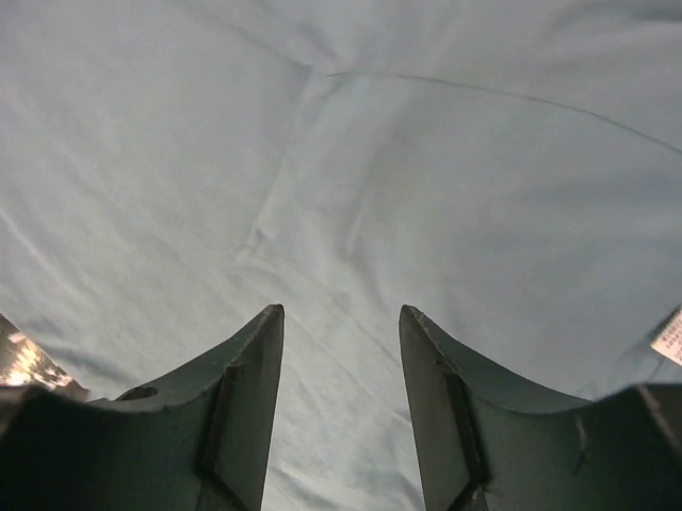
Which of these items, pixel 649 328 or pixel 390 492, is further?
pixel 390 492

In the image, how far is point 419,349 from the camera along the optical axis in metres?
0.112

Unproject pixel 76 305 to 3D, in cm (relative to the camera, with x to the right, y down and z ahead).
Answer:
(-17.9, 3.0, 27.5)

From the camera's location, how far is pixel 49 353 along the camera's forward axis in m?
0.289

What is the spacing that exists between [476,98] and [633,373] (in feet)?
0.531

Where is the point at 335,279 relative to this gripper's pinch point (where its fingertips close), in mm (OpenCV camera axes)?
(-4, -8, 86)

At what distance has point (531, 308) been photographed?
21.7cm

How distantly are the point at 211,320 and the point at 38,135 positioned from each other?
0.507ft

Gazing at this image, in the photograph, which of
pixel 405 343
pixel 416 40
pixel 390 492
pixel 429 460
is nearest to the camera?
pixel 429 460

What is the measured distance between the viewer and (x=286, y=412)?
26.1 centimetres

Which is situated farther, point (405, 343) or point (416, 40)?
point (416, 40)

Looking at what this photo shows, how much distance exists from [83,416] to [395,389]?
218 mm

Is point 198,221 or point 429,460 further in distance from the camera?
point 198,221

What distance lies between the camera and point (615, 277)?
20.5 cm

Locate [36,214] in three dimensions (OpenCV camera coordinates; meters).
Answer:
(-0.198, -0.029, 0.265)

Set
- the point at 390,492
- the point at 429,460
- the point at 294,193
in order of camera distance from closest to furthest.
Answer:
1. the point at 429,460
2. the point at 294,193
3. the point at 390,492

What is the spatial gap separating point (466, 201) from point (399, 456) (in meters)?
0.158

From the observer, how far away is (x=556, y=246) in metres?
0.207

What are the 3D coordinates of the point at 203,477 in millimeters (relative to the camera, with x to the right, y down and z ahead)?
(-23, 35, 66)

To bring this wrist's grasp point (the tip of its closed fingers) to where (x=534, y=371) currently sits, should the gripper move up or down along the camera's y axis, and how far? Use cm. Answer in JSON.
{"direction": "down", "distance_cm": 4.1}

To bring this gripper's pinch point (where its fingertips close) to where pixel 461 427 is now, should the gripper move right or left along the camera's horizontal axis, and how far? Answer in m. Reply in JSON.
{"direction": "right", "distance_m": 0.022}

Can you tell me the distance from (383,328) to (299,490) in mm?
130

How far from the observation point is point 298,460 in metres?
0.268

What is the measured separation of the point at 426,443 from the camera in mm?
103

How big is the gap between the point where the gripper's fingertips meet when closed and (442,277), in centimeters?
9.1

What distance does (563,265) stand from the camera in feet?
0.685
